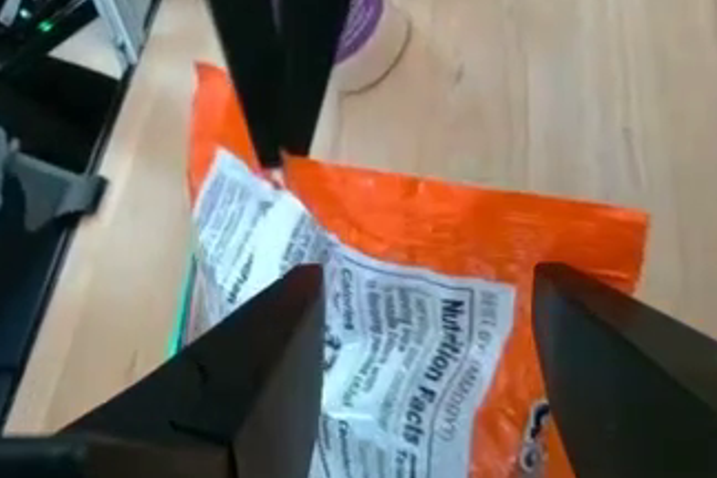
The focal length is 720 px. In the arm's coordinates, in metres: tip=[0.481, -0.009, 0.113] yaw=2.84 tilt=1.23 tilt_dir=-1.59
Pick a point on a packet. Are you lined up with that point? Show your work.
Packet: at (419, 317)
Where the gripper would land if lowered straight down: (460, 316)
Error right in the image: about -0.008 m
Error up in the image: about 0.003 m
Image right, in the arm's axes = (cos(yaw), sin(yaw)) = (cos(2.84), sin(2.84)) = (-0.955, 0.297)
Image up, in the arm's axes = (-sin(yaw), cos(yaw)) = (-0.297, -0.955)
Move = error right * image right + error up * image up = -0.008 * (-0.955, 0.297) + 0.003 * (-0.297, -0.955) = (0.007, -0.005) m
Target = tip + move = (0.481, -0.009) + (0.007, -0.005) = (0.488, -0.014) m
Length of the move = sqrt(0.007^2 + (-0.005)^2) = 0.009 m
Lined up (within 0.02 m)? 0.009 < 0.02, so yes
